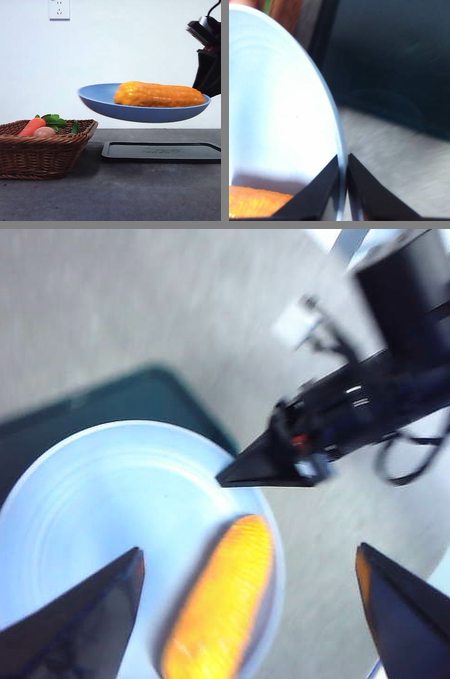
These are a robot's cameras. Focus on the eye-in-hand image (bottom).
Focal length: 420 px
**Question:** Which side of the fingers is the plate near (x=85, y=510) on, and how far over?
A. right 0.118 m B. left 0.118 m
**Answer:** B

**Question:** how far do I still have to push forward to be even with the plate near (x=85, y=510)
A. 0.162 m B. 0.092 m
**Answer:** A

